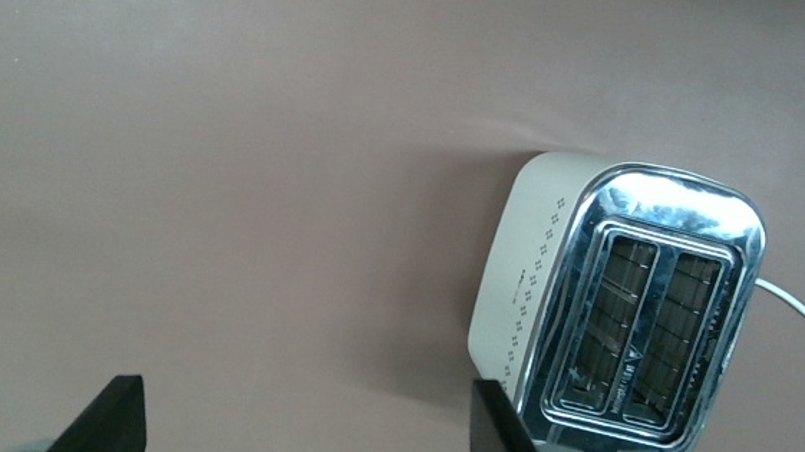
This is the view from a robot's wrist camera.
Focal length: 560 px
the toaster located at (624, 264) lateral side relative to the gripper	Right
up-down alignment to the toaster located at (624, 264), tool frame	3 cm down
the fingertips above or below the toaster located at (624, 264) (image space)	Below
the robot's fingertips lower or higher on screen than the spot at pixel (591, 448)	Higher
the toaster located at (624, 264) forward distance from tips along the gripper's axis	26 cm
